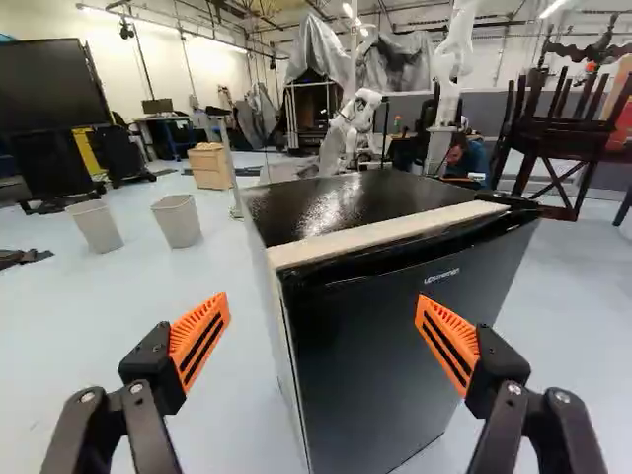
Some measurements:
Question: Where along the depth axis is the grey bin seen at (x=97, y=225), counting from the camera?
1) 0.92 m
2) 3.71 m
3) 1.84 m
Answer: 3)

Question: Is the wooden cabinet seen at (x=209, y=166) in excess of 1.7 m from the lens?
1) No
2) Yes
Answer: 2)

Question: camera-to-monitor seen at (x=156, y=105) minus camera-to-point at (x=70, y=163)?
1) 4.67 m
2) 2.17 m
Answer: 2)

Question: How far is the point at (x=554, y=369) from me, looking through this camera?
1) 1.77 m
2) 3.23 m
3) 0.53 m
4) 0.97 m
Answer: 4)

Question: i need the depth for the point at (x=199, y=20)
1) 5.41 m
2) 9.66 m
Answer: 1)

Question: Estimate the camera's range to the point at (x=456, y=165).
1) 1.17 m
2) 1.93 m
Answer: 2)

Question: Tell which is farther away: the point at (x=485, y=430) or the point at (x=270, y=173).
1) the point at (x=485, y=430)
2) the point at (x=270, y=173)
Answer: 2)

